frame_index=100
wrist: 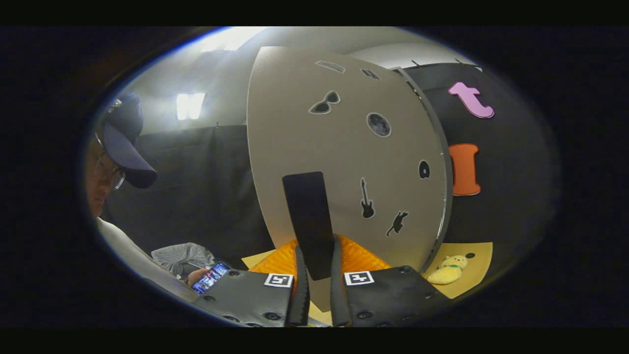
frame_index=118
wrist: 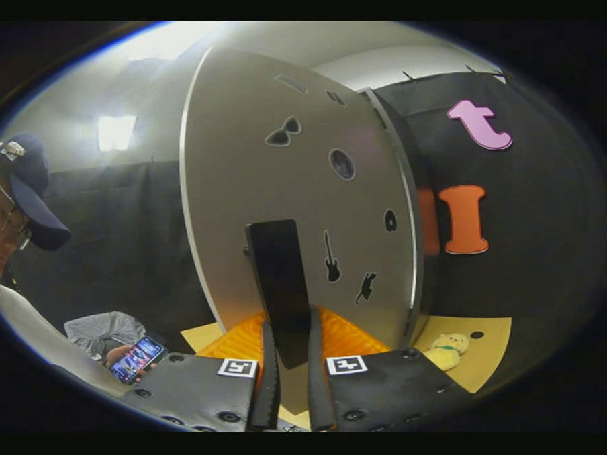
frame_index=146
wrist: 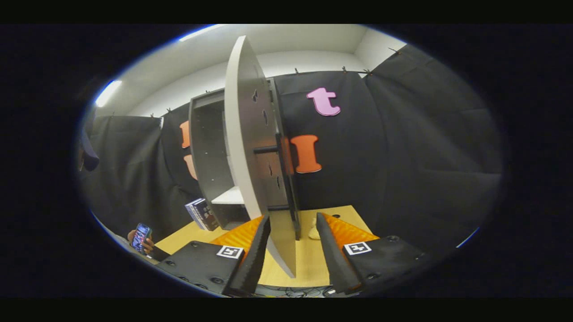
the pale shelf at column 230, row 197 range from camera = 0.660 metres
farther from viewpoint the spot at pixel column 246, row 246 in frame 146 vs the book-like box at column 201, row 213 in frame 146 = the book-like box at column 201, row 213 in frame 146
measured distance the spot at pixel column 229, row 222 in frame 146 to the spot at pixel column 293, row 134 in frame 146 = 0.765 metres
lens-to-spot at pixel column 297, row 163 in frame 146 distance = 0.902 metres
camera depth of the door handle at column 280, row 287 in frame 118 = 0.105 metres
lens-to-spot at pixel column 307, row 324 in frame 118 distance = 0.110 metres
